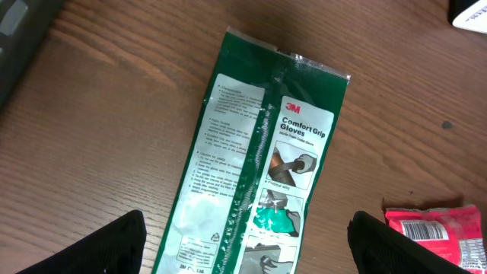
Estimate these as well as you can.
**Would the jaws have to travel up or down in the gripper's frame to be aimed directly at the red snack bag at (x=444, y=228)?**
Go down.

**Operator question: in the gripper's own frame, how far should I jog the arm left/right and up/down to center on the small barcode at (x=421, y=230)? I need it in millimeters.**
Move 185 millimeters right and 128 millimeters down.

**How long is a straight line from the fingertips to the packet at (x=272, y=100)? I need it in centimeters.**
I estimate 17.2 centimeters.

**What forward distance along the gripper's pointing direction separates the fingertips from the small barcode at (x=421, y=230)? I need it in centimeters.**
Approx. 11.6 centimeters.

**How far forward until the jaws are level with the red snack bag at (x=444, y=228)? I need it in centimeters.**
I'd say 11.8 centimeters.

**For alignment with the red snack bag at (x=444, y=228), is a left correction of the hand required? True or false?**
False.

